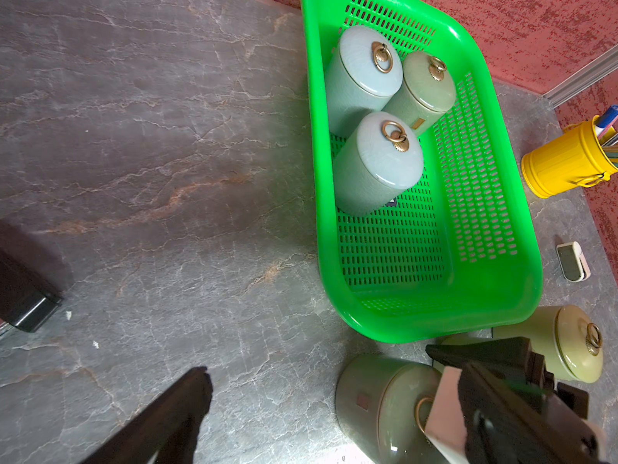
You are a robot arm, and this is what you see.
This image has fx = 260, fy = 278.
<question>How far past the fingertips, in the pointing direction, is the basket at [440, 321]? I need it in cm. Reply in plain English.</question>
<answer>The along-axis distance from the fingertips to the basket at [440, 321] works out to 10.0 cm.</answer>
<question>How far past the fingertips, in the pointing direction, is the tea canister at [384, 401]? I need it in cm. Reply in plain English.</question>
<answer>The along-axis distance from the fingertips to the tea canister at [384, 401] works out to 5.8 cm.</answer>
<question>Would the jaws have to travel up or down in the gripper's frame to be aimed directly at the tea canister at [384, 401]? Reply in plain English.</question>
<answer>For pointing at the tea canister at [384, 401], the required vertical shift in the end effector's frame is down.</answer>
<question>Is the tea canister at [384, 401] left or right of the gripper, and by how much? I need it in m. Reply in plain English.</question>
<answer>The horizontal offset in the image from the tool tip to the tea canister at [384, 401] is 0.038 m to the right.</answer>
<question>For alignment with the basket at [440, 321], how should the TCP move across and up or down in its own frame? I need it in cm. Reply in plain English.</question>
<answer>Aligning the claw with the basket at [440, 321] in the end effector's frame takes 8.9 cm to the right and 7.4 cm down.</answer>
